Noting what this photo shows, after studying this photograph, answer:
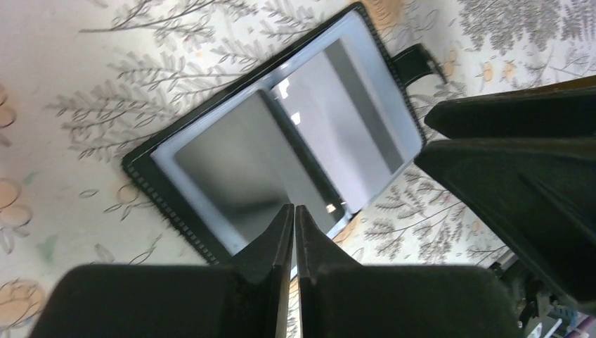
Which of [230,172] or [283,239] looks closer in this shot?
[283,239]

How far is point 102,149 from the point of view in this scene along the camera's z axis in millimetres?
128

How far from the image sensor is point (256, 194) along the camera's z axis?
152mm

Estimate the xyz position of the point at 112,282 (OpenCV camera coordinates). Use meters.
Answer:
(-0.020, 0.012, 0.032)

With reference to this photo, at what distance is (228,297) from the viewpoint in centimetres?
3.2

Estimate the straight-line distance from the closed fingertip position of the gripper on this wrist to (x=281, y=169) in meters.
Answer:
0.02

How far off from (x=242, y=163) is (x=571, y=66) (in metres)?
0.35

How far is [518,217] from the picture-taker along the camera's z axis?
0.12m

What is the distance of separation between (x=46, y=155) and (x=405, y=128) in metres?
0.18

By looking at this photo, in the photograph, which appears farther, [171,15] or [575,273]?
[171,15]

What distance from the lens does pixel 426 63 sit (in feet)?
0.64

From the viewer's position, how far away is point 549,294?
0.29m

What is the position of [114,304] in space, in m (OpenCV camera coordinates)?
(-0.019, 0.014, 0.031)

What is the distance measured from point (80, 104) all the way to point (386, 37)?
0.17m

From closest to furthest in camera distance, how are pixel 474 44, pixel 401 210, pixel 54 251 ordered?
pixel 54 251 → pixel 401 210 → pixel 474 44

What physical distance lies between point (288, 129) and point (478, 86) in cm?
17.6

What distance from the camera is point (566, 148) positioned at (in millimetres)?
96

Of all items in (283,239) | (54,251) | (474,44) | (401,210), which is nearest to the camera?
(283,239)

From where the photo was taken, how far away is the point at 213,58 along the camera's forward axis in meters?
0.14

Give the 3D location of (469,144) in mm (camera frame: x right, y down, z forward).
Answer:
(64, -10, 112)

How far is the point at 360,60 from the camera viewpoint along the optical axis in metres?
0.17

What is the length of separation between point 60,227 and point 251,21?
0.417 ft

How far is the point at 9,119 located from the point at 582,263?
223 millimetres

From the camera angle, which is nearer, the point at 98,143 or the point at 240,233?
the point at 98,143

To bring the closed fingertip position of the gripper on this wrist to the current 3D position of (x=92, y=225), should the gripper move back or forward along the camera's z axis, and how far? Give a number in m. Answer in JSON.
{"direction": "back", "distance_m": 0.020}

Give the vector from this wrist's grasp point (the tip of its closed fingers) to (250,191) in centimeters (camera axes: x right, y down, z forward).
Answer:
(-2.2, -0.9, 0.1)

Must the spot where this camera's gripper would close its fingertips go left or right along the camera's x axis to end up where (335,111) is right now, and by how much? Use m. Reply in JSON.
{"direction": "right", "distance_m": 0.022}
